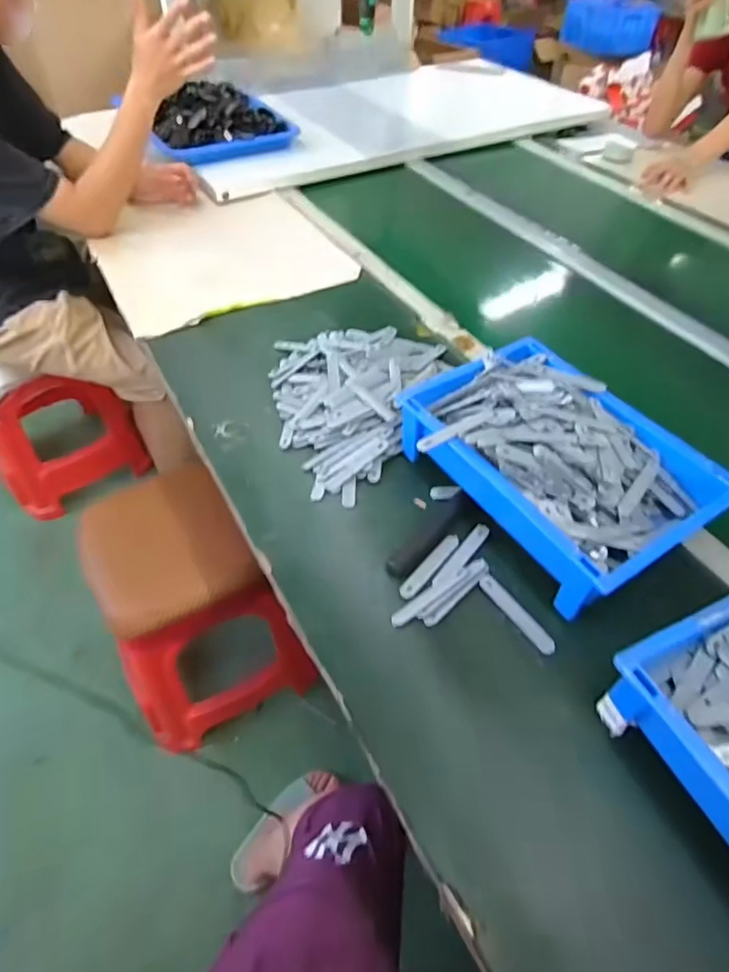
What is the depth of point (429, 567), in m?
0.568
